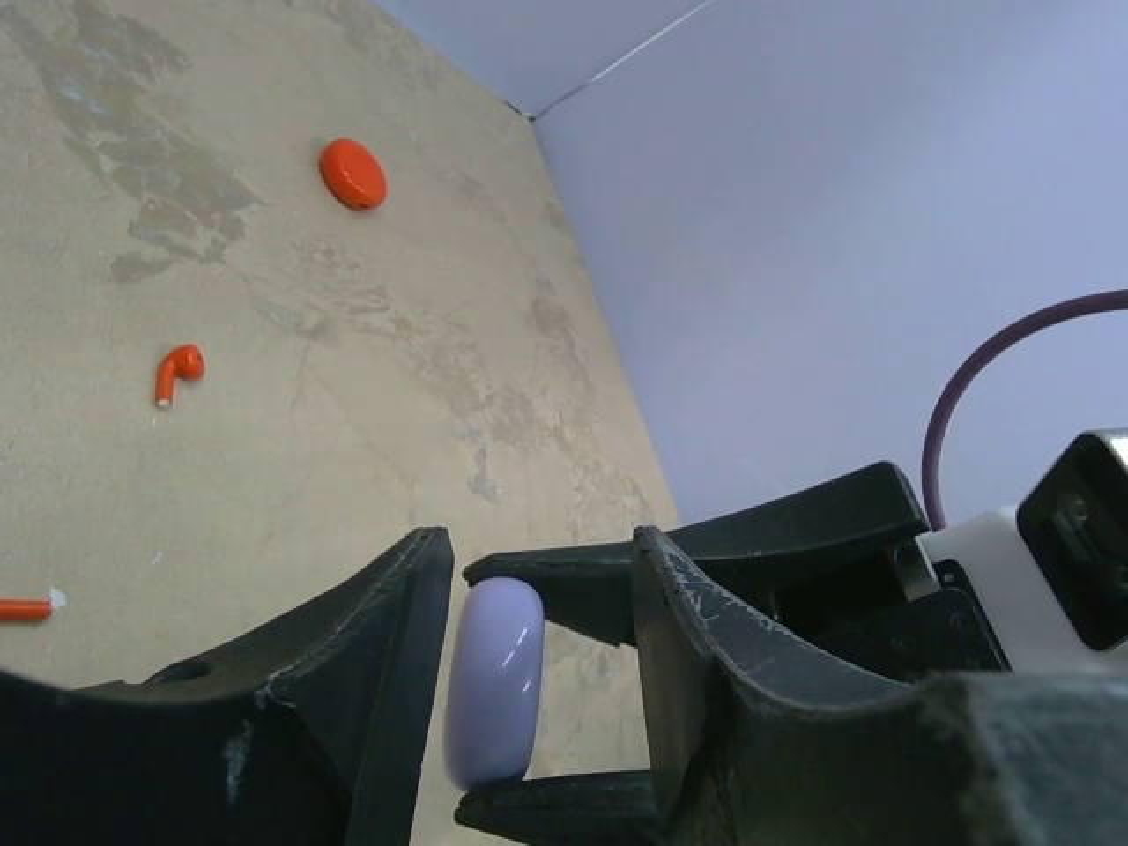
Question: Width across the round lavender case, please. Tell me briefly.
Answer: Maybe 2.0 cm.

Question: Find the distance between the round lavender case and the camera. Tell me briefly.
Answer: Maybe 14.7 cm.

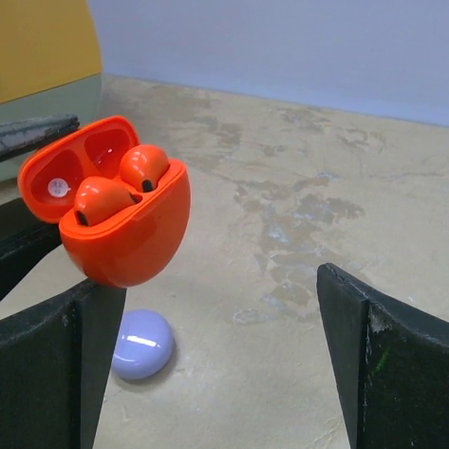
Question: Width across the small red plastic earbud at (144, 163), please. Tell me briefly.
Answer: Maybe 1.4 cm.

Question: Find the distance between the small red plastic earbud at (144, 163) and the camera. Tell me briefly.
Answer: Maybe 11.8 cm.

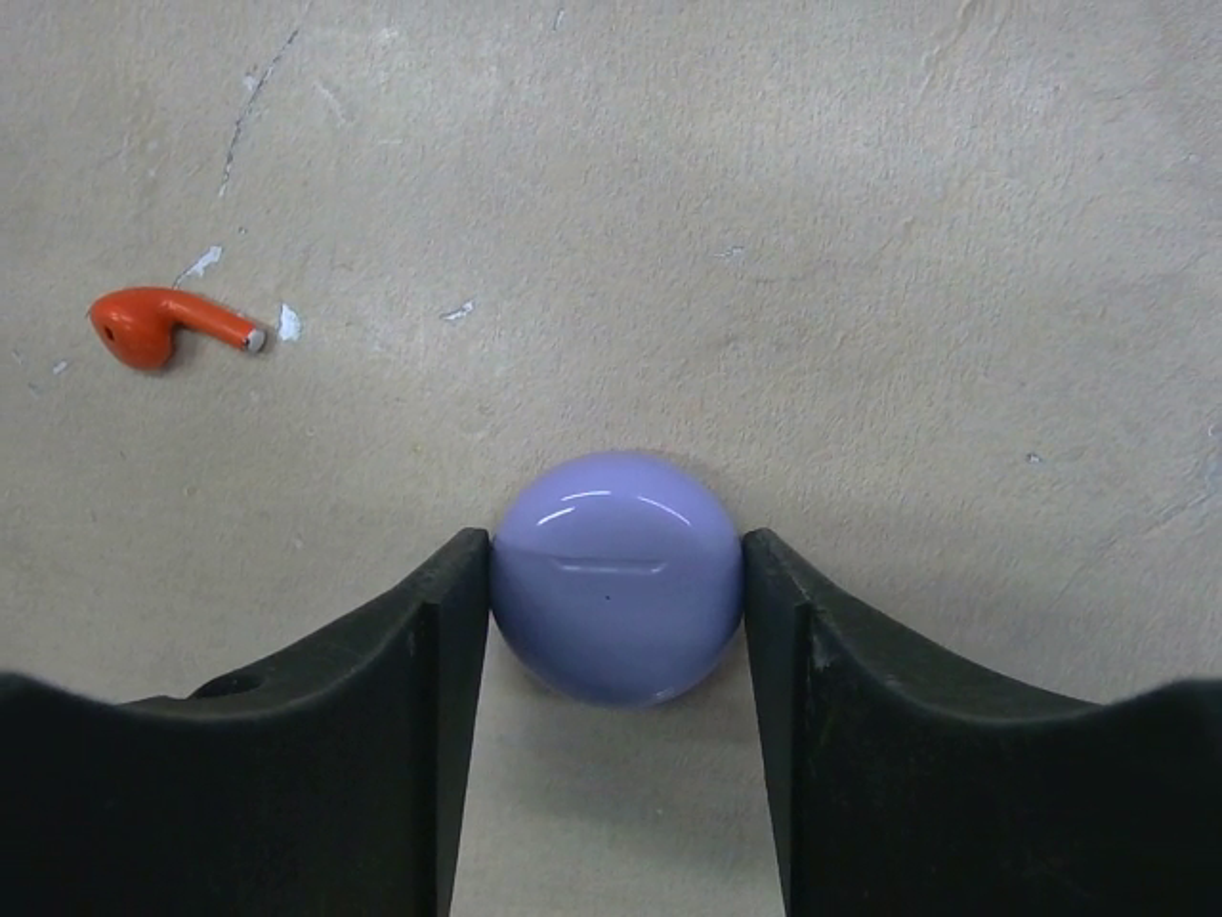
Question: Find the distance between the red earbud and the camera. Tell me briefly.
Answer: Maybe 14.6 cm.

